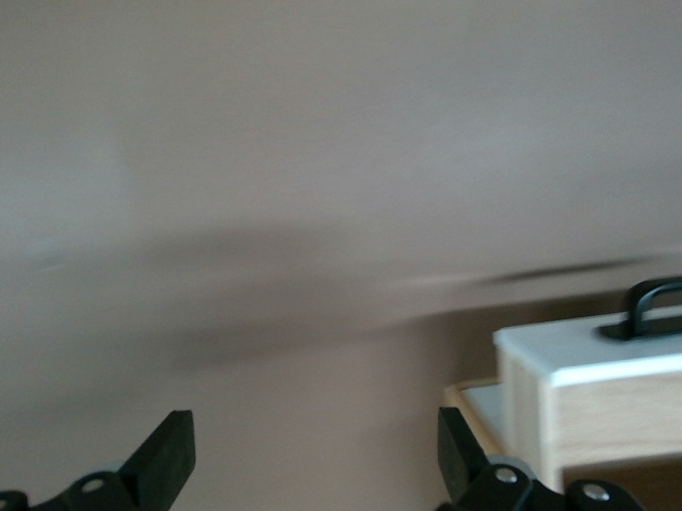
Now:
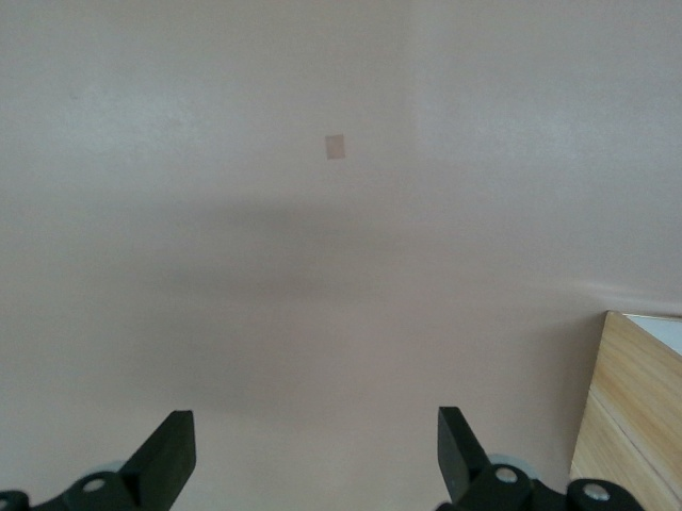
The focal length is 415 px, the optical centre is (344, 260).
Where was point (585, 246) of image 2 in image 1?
[400, 321]
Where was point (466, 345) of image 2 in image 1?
[294, 469]
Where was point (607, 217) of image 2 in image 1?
[415, 282]
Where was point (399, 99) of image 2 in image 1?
[116, 186]
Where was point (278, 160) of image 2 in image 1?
out of view
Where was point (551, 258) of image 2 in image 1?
[365, 343]
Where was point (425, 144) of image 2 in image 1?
[168, 236]
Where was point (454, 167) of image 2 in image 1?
[213, 258]
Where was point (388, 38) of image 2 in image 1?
[79, 111]
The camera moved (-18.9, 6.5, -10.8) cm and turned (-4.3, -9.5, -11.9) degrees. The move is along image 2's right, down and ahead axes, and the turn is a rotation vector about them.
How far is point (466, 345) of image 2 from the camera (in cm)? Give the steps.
Match in image 1: (294, 469)
Lens distortion: small
Corrected for the turn = (294, 469) rotated by (4.3, 9.5, 11.9) degrees = (326, 422)
Shift in x = 326 - 466 = -140 px
Pixels from centre = 326 - 344 = -18 px
Depth = (focal length * move right - pixels from centre * move ahead) / shift = (415 * (-18.9) - (-18) * (-10.8)) / (-140) = (-7843.5 - 194.4) / (-140) = -8037.9 / (-140) = 57.4 cm
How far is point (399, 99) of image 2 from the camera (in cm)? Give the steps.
Match in image 1: (116, 186)
Lens distortion: small
Corrected for the turn = (116, 186) rotated by (4.3, 9.5, 11.9) degrees = (217, 123)
Shift in x = 217 - 399 = -182 px
Pixels from centre = 217 - 344 = -127 px
Depth = (focal length * move right - pixels from centre * move ahead) / shift = (415 * (-18.9) - (-127) * (-10.8)) / (-182) = (-7843.5 - 1371.6) / (-182) = -9215.1 / (-182) = 50.6 cm
